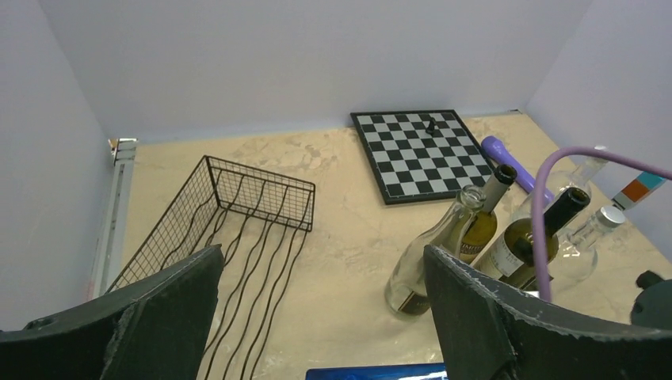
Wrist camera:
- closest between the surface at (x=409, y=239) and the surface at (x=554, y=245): the surface at (x=554, y=245)
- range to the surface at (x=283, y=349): 534 millimeters
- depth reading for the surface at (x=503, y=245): 504 millimeters
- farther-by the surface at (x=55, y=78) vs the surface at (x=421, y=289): 90 millimeters
